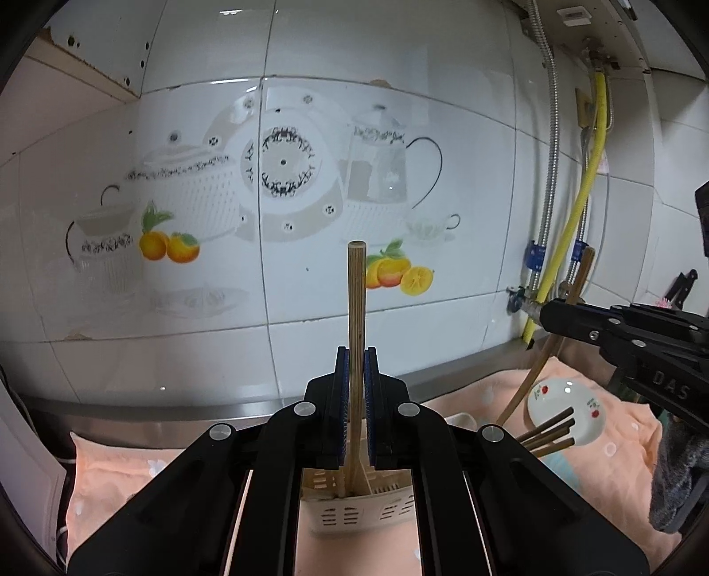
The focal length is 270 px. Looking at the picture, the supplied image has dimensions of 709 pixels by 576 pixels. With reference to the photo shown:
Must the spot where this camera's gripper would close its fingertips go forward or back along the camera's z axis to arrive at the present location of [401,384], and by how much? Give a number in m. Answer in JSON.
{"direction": "back", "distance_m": 0.035}

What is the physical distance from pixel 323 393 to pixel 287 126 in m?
0.224

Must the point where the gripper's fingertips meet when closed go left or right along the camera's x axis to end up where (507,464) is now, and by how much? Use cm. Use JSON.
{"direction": "right", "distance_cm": 3.9}

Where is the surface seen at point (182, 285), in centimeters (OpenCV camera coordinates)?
(-17.2, -0.1, 22.9)

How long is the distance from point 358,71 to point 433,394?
427 millimetres

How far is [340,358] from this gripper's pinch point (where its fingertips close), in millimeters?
21

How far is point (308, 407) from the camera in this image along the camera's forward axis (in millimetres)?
80

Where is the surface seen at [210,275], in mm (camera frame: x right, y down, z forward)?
(-141, -10, 236)

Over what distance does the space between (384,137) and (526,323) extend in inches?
16.74

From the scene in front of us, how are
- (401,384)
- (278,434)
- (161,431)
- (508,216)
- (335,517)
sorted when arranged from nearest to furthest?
(278,434) < (401,384) < (335,517) < (161,431) < (508,216)

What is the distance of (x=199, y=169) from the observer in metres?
0.197

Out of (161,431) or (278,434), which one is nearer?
(278,434)

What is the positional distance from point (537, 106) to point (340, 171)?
0.349 metres

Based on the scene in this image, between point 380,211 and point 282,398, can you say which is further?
point 282,398

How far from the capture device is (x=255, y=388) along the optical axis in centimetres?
30.0

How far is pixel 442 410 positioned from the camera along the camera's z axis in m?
0.382

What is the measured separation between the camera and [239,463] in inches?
2.44

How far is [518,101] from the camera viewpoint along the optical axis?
274 mm

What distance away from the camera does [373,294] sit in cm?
30.7

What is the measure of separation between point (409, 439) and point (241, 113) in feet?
0.854

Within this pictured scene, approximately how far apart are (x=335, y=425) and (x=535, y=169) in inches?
17.19

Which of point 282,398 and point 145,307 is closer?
point 145,307

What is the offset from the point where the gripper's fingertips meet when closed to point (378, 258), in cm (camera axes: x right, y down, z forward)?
(2.3, -6.4, 16.2)

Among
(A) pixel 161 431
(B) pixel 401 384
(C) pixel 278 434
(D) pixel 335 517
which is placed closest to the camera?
(C) pixel 278 434

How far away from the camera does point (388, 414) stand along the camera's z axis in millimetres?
78

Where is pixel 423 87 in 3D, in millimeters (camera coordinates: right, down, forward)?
(72, -216, 233)

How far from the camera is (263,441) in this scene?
0.064 meters
